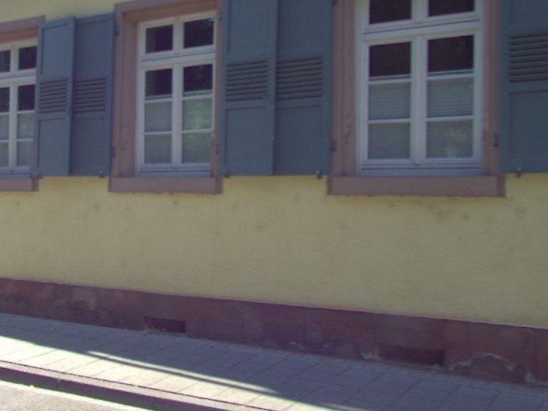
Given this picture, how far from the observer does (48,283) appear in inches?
349

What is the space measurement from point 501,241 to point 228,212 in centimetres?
253

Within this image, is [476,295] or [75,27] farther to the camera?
[75,27]

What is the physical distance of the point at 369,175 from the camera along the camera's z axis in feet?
24.7

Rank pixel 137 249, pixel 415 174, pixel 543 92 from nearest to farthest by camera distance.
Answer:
pixel 543 92, pixel 415 174, pixel 137 249

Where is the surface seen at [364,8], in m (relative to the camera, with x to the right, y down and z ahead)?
(0.83, -1.84, 7.53)

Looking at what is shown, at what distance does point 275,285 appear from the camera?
7.65 meters

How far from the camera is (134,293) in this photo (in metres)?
8.32

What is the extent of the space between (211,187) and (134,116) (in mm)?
1447

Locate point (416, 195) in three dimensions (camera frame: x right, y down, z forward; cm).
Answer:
(120, -9, 711)

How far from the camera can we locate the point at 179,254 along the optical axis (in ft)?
26.6

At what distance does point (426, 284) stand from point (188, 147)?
9.64ft

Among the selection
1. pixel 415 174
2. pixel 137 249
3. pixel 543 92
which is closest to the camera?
pixel 543 92

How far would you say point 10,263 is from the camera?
30.1 feet

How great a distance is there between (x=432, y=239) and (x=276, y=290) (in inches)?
60.8

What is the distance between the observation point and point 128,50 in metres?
8.57

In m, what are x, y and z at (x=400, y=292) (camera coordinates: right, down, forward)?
(1.08, 0.75, 7.19)

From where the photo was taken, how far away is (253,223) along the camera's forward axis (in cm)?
775

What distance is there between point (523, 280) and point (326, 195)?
1.78 m

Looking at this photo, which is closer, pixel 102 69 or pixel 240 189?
pixel 240 189

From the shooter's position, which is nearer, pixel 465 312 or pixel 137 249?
pixel 465 312

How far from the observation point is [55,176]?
871 cm

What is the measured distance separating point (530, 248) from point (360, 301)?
1478 millimetres
